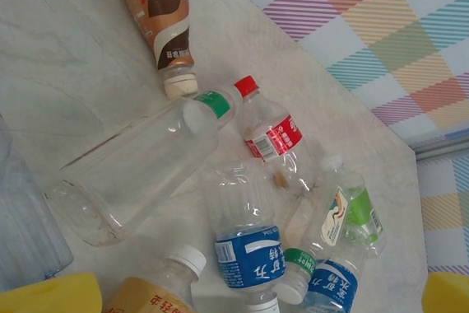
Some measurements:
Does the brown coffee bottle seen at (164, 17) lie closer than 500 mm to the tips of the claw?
yes
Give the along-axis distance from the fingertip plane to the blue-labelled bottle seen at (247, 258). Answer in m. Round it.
0.16 m along the approach axis.
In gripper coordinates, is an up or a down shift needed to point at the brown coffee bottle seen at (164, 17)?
Shift up.
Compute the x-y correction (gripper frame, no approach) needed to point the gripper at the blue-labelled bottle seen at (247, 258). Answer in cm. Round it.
Shift 1 cm left and 13 cm down.
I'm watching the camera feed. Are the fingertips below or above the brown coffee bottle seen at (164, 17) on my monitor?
In the 2D image, the fingertips are below the brown coffee bottle seen at (164, 17).
